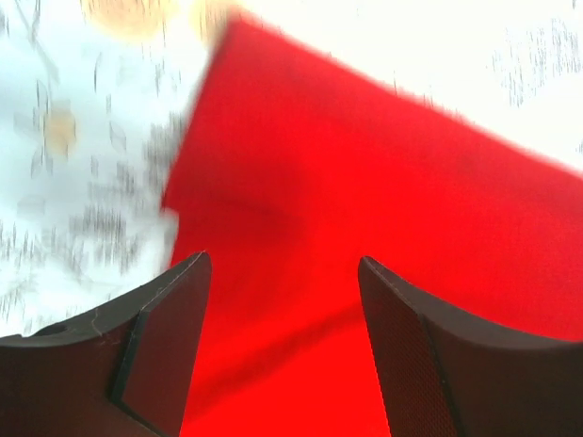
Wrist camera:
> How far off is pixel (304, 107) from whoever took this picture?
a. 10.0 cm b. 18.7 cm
b. 18.7 cm
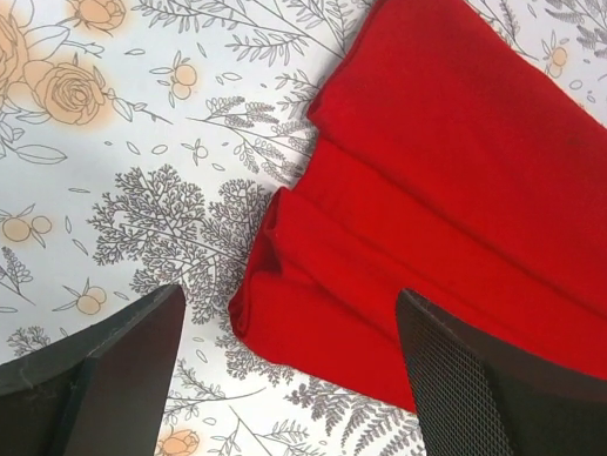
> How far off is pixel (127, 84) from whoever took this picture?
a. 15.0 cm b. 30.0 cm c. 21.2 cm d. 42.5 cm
c. 21.2 cm
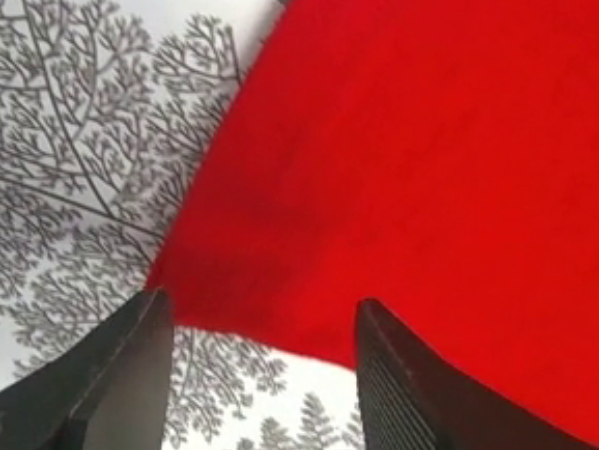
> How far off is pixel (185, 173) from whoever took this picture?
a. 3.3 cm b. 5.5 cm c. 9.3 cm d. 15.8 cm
d. 15.8 cm
